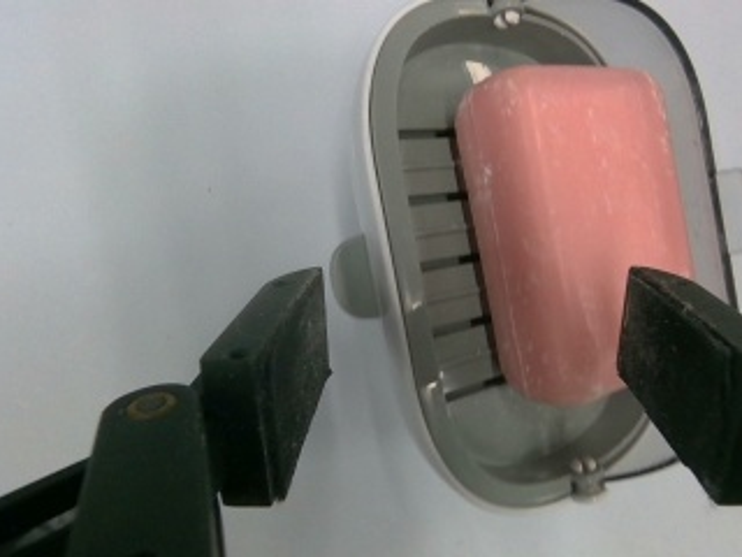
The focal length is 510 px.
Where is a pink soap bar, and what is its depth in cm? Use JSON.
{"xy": [566, 158], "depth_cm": 14.0}
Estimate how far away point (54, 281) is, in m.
0.17
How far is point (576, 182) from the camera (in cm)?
14.1
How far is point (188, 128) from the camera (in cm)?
17.0
